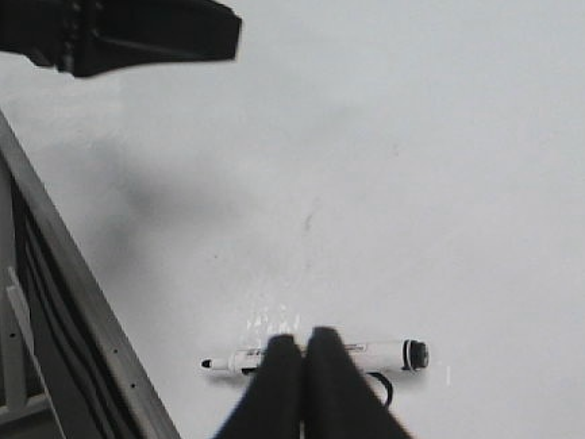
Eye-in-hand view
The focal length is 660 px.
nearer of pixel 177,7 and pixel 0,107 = Pixel 177,7.
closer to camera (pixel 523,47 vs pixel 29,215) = Pixel 523,47.
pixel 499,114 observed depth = 39 centimeters.
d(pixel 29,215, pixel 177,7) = 37 centimeters.
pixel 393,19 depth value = 47 centimeters.
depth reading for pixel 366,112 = 45 centimeters.
